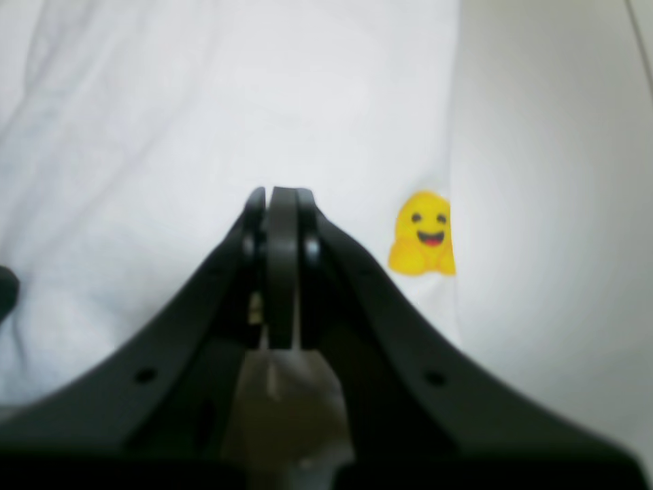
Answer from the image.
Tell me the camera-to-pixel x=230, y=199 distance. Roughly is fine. About 16 cm.
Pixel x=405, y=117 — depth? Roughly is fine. About 17 cm.
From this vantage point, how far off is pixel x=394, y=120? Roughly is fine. About 17 cm.
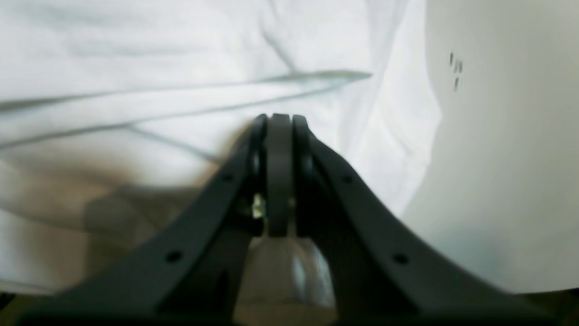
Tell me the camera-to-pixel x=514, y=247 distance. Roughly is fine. About 19 cm.
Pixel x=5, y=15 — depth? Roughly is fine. About 9 cm.
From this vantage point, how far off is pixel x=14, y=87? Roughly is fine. About 10 cm.
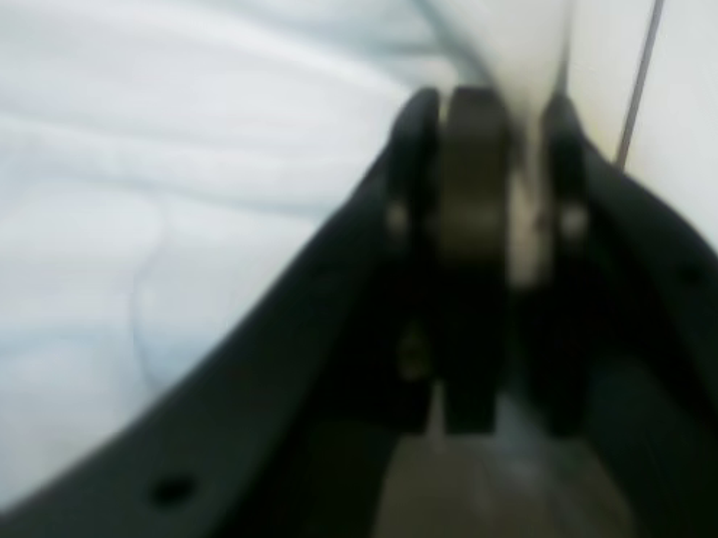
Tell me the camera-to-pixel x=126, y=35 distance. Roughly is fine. About 14 cm.
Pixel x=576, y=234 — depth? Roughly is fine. About 9 cm.
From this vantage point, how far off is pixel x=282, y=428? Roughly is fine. About 7 cm.
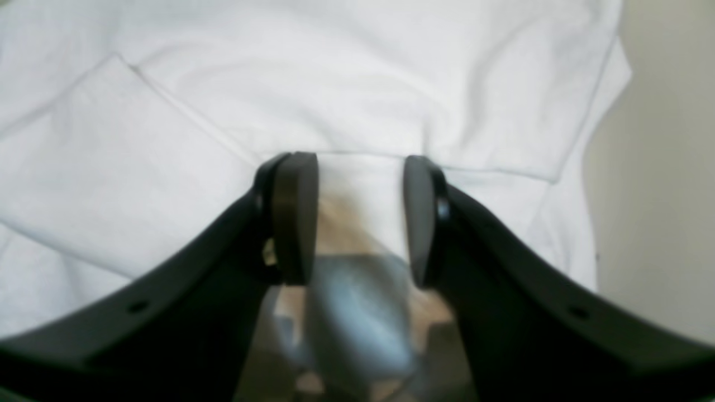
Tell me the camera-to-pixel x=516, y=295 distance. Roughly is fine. About 6 cm.
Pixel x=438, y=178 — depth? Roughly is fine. About 9 cm.
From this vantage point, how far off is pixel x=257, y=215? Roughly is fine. About 9 cm.
